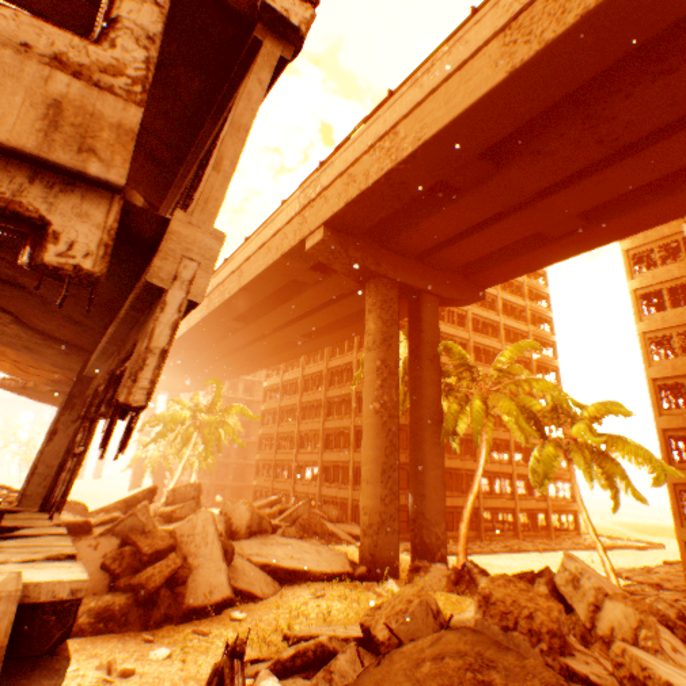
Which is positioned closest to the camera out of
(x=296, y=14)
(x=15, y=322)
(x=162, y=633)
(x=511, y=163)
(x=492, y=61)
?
(x=296, y=14)

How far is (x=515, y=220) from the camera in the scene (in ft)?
63.7

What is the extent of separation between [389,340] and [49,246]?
19.3 meters

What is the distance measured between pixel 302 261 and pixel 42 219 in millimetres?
21692

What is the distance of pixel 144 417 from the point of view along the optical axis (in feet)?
184

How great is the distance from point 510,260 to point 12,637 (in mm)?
24051

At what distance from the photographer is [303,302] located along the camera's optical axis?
97.5 ft

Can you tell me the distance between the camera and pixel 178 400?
34113 millimetres

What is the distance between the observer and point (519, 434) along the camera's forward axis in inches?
907

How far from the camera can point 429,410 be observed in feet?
72.0

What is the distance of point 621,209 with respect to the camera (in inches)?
745

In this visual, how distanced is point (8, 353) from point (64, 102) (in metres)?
7.75

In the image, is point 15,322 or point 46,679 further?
point 15,322

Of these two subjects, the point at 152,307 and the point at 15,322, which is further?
the point at 15,322

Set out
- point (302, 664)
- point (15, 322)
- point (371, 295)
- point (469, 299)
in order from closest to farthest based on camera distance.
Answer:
point (15, 322)
point (302, 664)
point (371, 295)
point (469, 299)

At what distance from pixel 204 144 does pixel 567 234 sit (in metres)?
19.5

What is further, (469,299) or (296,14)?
(469,299)

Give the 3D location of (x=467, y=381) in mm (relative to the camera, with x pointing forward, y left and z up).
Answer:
(22707, -6260, -1837)

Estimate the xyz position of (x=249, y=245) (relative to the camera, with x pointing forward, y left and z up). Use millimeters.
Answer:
(27053, 6049, 6314)

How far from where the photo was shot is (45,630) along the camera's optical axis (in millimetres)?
2285

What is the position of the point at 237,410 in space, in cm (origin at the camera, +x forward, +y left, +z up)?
(3621, 896, -555)

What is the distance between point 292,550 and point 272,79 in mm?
17635

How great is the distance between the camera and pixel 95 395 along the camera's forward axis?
561 cm
